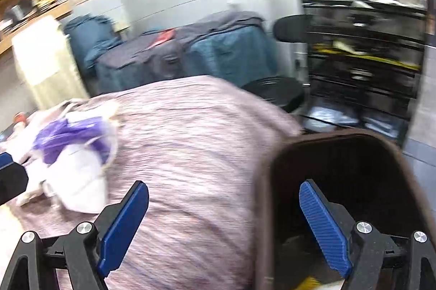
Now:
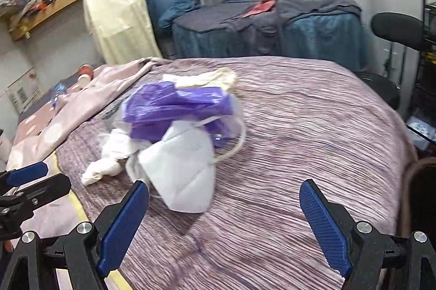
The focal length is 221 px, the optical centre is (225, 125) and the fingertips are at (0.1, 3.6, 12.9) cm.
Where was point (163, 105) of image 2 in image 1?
[58, 134]
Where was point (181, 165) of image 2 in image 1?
[75, 179]
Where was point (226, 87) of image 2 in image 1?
[109, 115]
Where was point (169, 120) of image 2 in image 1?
[63, 144]
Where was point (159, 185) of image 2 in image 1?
[62, 196]
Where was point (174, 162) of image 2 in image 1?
[69, 177]
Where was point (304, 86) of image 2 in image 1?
[170, 102]
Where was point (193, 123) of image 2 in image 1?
[81, 145]
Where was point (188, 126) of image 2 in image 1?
[78, 147]
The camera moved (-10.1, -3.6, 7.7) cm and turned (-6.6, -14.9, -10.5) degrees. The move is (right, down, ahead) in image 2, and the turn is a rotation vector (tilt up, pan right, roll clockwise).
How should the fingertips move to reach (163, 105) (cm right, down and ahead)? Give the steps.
In image 1: (58, 134)
Lens distortion: too large to triangulate
Estimated depth ≈ 22.8 cm
Right of the camera ≈ -6.6 cm
Down from the camera ≈ -2.1 cm
From the fingertips = (right, down, depth) - fingertips = (-6.6, -2.1, 22.8) - (0.1, 3.6, 12.9) = (-6.7, -5.7, 9.9) cm
Would closing now pinch that exact spot? no
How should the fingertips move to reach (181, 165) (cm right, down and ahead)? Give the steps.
In image 1: (75, 179)
Lens distortion: too large to triangulate
Estimated depth ≈ 22.9 cm
Right of the camera ≈ -4.7 cm
Down from the camera ≈ 4.3 cm
From the fingertips = (right, down, depth) - fingertips = (-4.7, 4.3, 22.9) - (0.1, 3.6, 12.9) = (-4.8, 0.7, 10.0) cm
Would closing now pinch that exact spot? no
